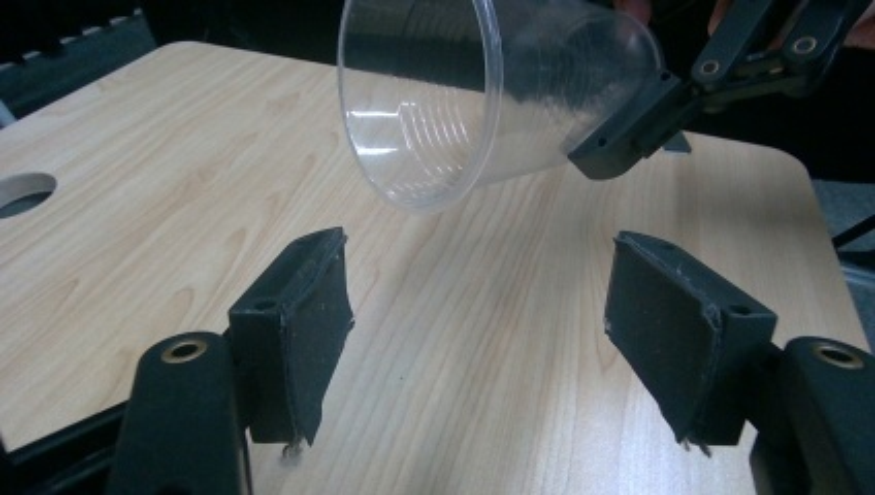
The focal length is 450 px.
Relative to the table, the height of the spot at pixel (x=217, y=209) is 0.000 m.
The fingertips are 0.109 m off the table.
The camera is 0.196 m above the table.
